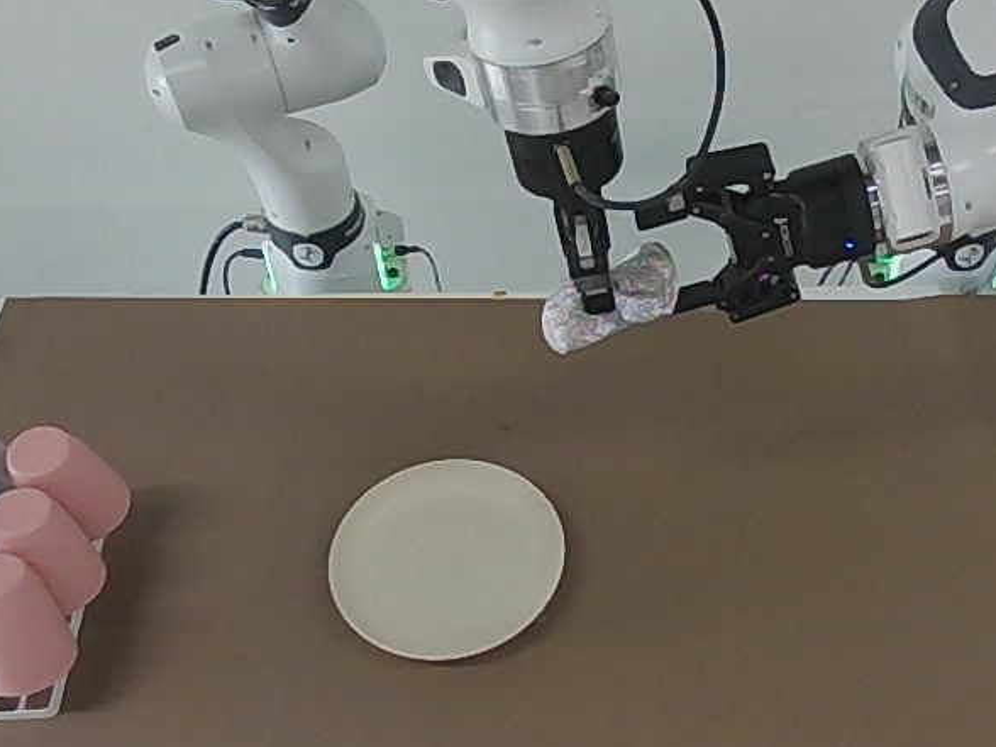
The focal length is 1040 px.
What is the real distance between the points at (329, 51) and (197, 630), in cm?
62.1
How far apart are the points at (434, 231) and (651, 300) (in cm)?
128.5
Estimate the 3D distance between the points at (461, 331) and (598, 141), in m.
0.584
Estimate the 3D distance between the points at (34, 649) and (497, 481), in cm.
43.3
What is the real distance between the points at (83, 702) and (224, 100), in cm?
62.2
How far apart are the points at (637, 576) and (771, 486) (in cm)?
18.0
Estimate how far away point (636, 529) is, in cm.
105.4
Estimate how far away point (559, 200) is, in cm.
68.5
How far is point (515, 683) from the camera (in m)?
0.953
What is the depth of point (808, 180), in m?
0.737
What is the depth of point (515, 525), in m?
1.044
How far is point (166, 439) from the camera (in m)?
1.110
